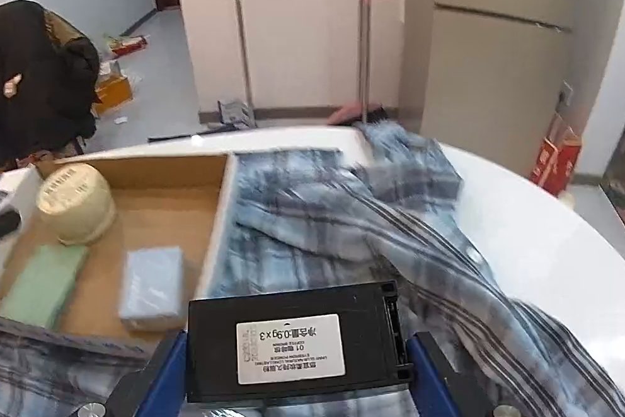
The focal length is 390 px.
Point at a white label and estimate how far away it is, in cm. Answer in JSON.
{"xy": [284, 348], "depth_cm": 11.1}
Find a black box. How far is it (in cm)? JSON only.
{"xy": [326, 342], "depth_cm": 11.1}
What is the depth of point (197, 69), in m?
1.622
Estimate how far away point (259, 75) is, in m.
1.615
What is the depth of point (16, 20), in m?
0.976
